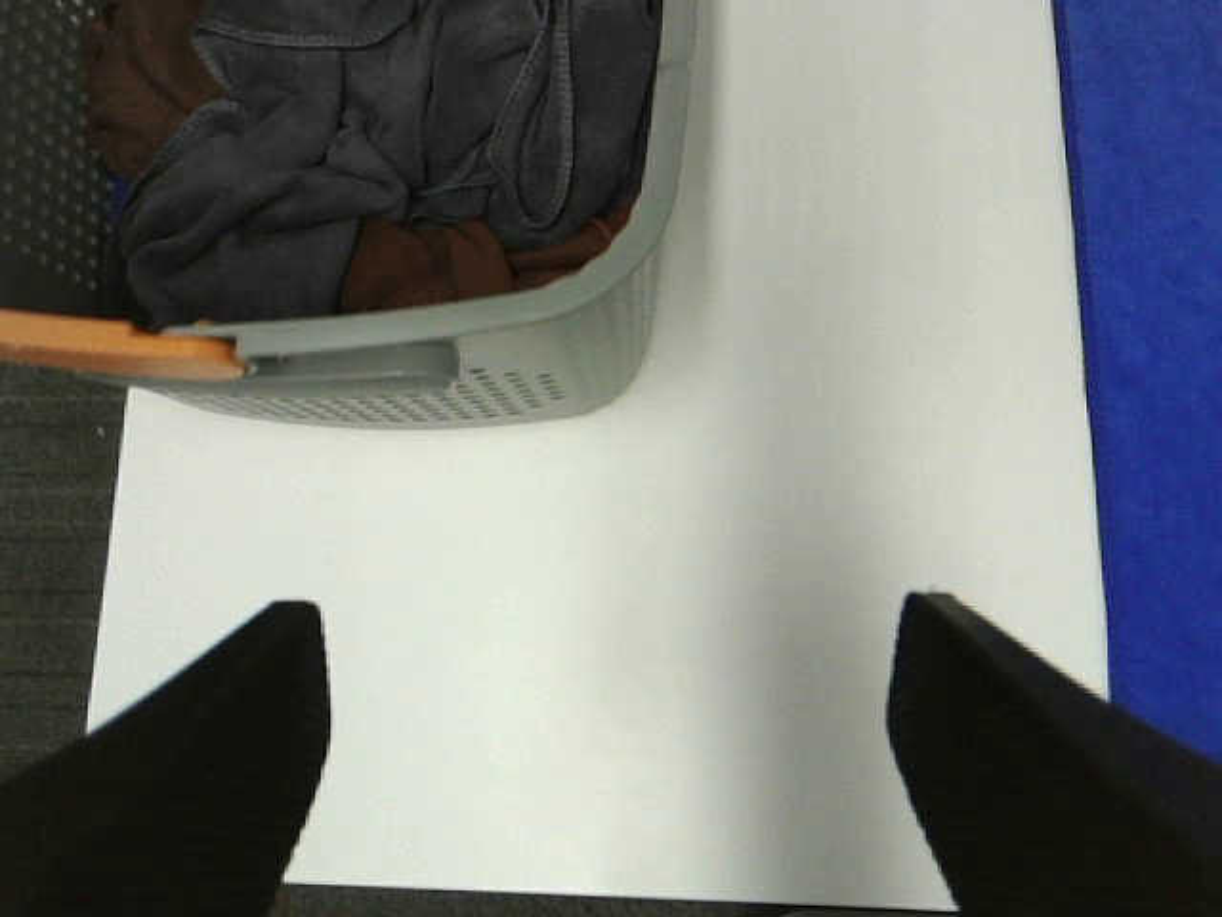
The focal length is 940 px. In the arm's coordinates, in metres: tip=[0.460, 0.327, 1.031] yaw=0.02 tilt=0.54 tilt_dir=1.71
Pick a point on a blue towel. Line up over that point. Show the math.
Blue towel: at (1154, 342)
Going straight down, the gripper lands at: (638, 605)
Gap right in the image ≈ 0.225 m
Gap up in the image ≈ 0.118 m
Image right, in the arm's axes = (cos(yaw), sin(yaw)) = (cos(0.02), sin(0.02)) = (1.000, 0.020)
Image up, in the arm's axes = (-sin(yaw), cos(yaw)) = (-0.020, 1.000)
Move = gap right × image right + gap up × image up = 0.225 × (1.000, 0.020) + 0.118 × (-0.020, 1.000) = (0.223, 0.122) m
New position = tip + move = (0.460, 0.327) + (0.223, 0.122) = (0.683, 0.449) m
Length of the move = √(0.223² + 0.122²) = 0.254 m
Lined up already (within 0.02 m)? 0.254 ≥ 0.02, so no
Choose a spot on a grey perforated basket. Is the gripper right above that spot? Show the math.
Grey perforated basket: at (552, 354)
Going straight down, the gripper lands at: (638, 605)
Gap right in the image ≈ -0.025 m
Gap up in the image ≈ 0.080 m
Image right, in the arm's axes = (cos(yaw), sin(yaw)) = (cos(0.02), sin(0.02)) = (1.000, 0.020)
Image up, in the arm's axes = (-sin(yaw), cos(yaw)) = (-0.020, 1.000)
Move = gap right × image right + gap up × image up = -0.025 × (1.000, 0.020) + 0.080 × (-0.020, 1.000) = (-0.027, 0.080) m
New position = tip + move = (0.460, 0.327) + (-0.027, 0.080) = (0.433, 0.407) m
Length of the move = √((-0.027)² + 0.080²) = 0.084 m
Lined up (within 0.02 m)? 0.084 ≥ 0.02, so no
